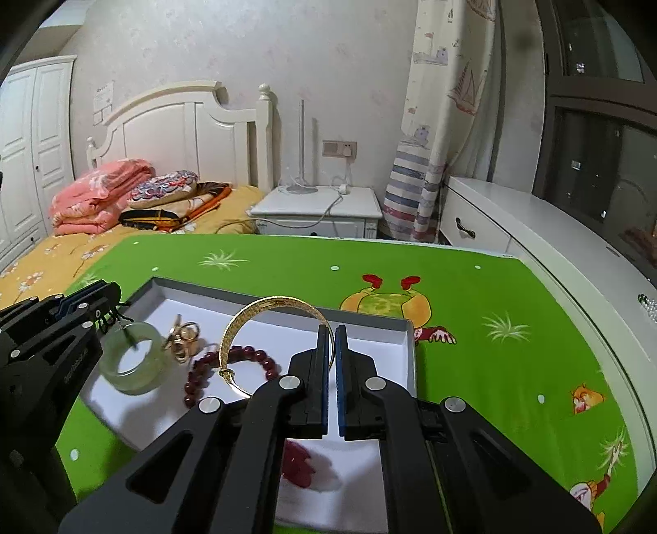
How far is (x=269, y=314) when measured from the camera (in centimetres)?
23.5

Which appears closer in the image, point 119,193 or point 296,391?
point 296,391

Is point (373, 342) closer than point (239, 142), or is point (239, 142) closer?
point (373, 342)

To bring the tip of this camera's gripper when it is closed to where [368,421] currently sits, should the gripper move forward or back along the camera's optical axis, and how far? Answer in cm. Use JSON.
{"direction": "back", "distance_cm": 6.4}

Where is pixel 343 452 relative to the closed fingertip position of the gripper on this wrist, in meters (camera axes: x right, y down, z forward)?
(0.008, 0.085, 0.010)

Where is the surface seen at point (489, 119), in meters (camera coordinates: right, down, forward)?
(0.529, -0.507, 0.608)

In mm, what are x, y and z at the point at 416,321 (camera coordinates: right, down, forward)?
(90, 52, 251)

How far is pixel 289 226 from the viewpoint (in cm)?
99.3

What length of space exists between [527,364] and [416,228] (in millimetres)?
707

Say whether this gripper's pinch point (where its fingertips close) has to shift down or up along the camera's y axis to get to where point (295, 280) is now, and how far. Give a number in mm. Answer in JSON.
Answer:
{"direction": "up", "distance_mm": 26}

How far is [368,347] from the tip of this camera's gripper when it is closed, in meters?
0.099

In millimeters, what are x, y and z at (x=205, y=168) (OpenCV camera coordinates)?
(-704, -584, 1229)

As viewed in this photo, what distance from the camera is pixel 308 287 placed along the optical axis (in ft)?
0.976

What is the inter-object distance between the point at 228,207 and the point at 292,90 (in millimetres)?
677

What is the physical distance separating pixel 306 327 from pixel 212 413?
0.171m

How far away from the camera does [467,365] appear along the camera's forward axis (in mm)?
199

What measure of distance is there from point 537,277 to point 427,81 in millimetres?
846

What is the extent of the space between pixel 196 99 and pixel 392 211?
120.3 centimetres

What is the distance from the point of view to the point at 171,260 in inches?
13.50

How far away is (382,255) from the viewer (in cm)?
36.2

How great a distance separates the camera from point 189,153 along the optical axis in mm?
1178

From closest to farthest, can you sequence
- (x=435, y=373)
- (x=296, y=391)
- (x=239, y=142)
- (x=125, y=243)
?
(x=296, y=391), (x=435, y=373), (x=125, y=243), (x=239, y=142)

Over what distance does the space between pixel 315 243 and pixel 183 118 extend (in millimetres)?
1327

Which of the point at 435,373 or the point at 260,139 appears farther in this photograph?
the point at 260,139

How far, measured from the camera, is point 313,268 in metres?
0.331

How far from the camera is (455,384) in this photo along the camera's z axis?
184 millimetres

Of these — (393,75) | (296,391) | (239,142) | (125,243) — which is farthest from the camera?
(239,142)
